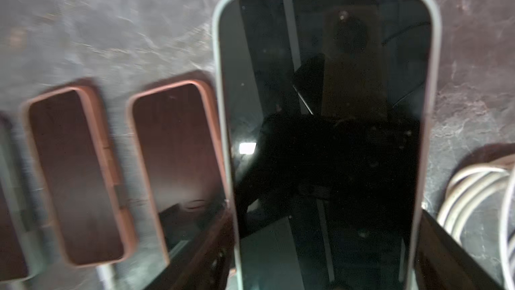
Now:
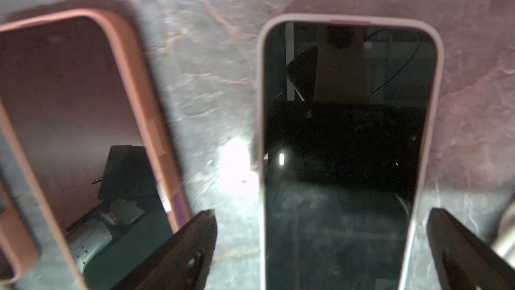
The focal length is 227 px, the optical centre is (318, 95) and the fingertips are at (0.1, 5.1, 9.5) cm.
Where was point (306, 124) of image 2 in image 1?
[303, 136]
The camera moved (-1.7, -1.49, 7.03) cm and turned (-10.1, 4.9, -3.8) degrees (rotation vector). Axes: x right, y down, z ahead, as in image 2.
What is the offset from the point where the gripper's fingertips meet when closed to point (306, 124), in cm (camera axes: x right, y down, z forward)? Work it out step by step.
Same point in image 1: (303, 136)
Lens distortion: small
Corrected for the turn = (303, 136) rotated by (10.1, -4.9, 3.8) degrees = (282, 94)
Parallax in y = 94 - 124 = -30 px
Pixels from centre = 94 - 95 = -1 px
Depth = (focal length × move down - pixels from centre × move ahead) / parallax = (227 × (-1.49) - (-1) × 7.03) / (-30) = (-338.23 - (-7.03)) / (-30) = -331.2 / (-30) = 11.0 cm
Right of the camera = (x - centre x) × depth / focal length = (306 - 318) × 11.0 / 227 = -0.6 cm
Down from the camera = (y - centre y) × depth / focal length = (124 - 95) × 11.0 / 227 = 1.4 cm
From the fingertips = (right, down, depth) - fingertips = (-0.6, 1.4, 11.0) - (0.1, 5.1, 9.5) = (-0.7, -3.7, 1.5) cm
If I closed now, would that point be between the fingertips? no
